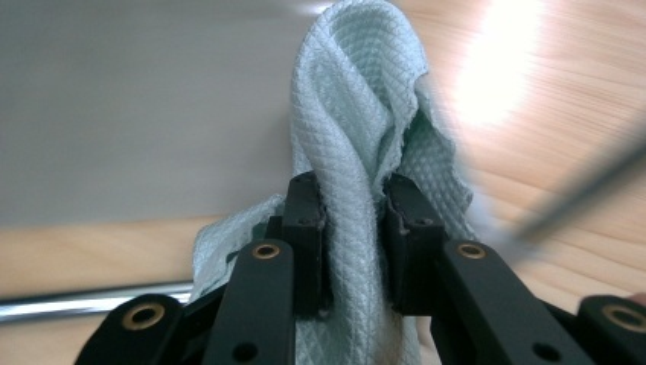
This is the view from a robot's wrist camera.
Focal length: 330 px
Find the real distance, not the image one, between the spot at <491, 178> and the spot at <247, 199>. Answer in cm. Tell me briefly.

A string stretched from the spot at <491, 178> to the spot at <247, 199> would measure 10.0 cm.

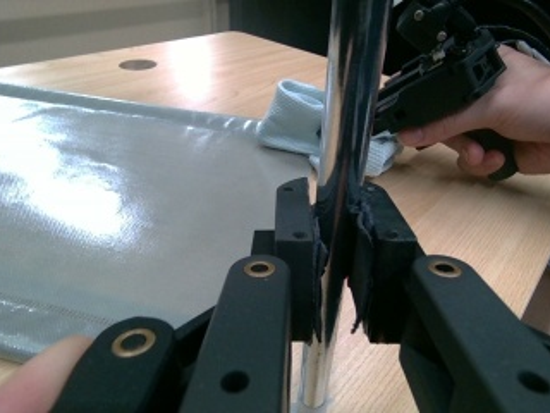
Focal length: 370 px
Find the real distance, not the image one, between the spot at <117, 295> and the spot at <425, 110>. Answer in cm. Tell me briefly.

A string stretched from the spot at <117, 295> to the spot at <425, 110> would measure 22.6 cm.

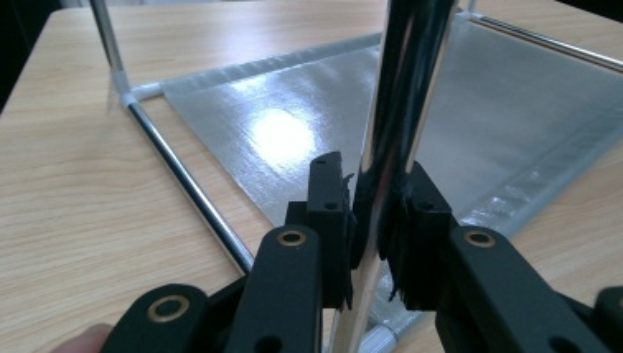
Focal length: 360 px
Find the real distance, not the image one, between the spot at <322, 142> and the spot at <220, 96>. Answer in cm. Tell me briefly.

A string stretched from the spot at <322, 142> to the spot at <220, 96> would measure 10.6 cm.

